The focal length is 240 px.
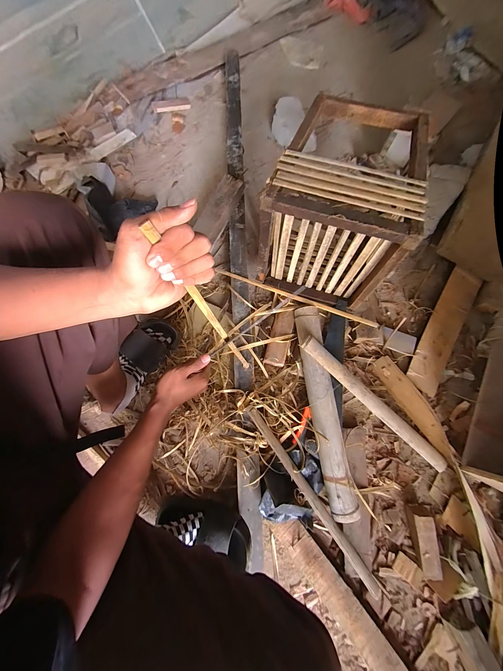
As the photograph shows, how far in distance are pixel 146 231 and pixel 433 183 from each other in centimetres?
101.1

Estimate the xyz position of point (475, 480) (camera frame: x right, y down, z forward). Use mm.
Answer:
(559, 362, 594)

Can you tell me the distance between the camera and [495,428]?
0.618 m

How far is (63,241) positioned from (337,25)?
168.8 centimetres

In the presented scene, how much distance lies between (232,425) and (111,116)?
1.273 meters

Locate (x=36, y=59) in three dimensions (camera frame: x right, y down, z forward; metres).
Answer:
(-0.767, -0.982, 0.847)

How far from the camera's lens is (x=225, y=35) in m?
1.076

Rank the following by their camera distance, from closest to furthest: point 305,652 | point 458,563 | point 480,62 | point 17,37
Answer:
point 305,652 < point 458,563 < point 17,37 < point 480,62

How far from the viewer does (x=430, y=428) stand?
2.065ft

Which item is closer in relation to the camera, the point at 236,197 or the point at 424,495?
the point at 424,495

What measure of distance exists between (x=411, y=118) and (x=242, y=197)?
454mm

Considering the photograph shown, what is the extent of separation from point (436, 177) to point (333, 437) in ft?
3.022

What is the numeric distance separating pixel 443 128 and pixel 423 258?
60.2cm

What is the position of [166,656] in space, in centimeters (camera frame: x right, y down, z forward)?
(-9.0, 34.0, 25.2)

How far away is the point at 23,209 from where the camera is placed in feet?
0.983

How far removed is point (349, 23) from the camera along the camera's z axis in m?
1.121

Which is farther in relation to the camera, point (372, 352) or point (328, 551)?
point (372, 352)

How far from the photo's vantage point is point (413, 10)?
1112mm

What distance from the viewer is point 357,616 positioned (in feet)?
1.654

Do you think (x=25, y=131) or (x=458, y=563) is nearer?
(x=458, y=563)

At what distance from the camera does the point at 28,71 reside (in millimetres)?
838

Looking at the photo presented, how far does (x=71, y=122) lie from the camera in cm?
91.2

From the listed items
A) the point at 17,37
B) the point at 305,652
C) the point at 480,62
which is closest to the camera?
the point at 305,652
